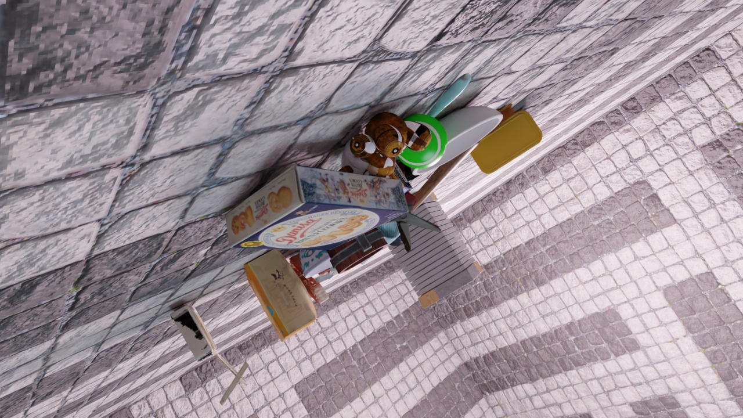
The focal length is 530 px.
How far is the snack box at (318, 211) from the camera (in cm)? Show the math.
Opposite edges: (230, 210), (408, 210)
Actual span ≈ 19.4 cm
Apparent span = 408 - 230 = 178 px
Depth = focal length · actual span / apparent span = 530 · 19.4 / 178 = 57.8 cm
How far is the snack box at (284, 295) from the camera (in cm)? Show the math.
Opposite edges: (259, 255), (301, 329)
Actual span ≈ 15.9 cm
Apparent span = √((301 - 259)² + (329 - 255)²) = 85 px
Depth = focal length · actual span / apparent span = 530 · 15.9 / 85 = 99.1 cm
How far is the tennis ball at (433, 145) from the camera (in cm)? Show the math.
Opposite edges: (422, 114), (422, 168)
Actual span ≈ 6.6 cm
Apparent span = 168 - 114 = 54 px
Depth = focal length · actual span / apparent span = 530 · 6.6 / 54 = 64.8 cm
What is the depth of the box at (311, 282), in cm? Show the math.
Opposite edges: (290, 257), (323, 302)
Actual span ≈ 10.8 cm
Apparent span = √((323 - 290)² + (302 - 257)²) = 56 px
Depth = focal length · actual span / apparent span = 530 · 10.8 / 56 = 102.2 cm
